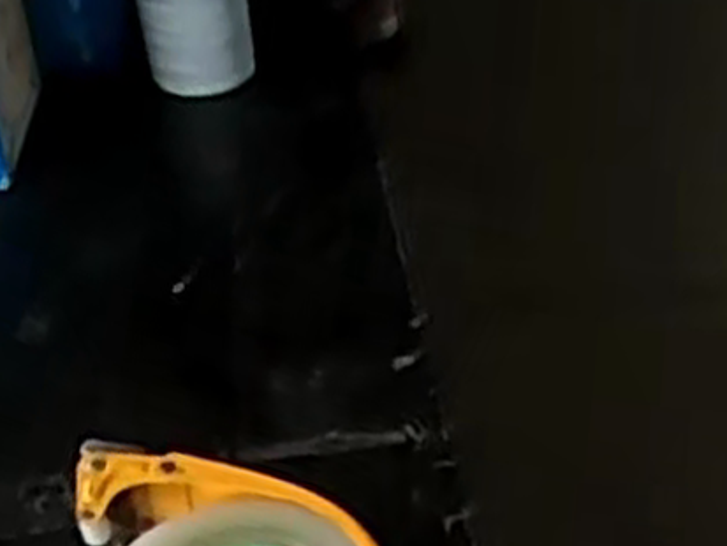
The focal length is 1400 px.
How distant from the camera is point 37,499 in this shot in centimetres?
71.6

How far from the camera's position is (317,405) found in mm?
792

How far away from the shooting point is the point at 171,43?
44.28 inches

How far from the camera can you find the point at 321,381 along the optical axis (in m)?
0.820

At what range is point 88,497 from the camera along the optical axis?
625 mm

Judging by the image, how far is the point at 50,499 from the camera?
71.1 centimetres

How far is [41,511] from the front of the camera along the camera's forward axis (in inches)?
27.82

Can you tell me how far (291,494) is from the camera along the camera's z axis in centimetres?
62.4
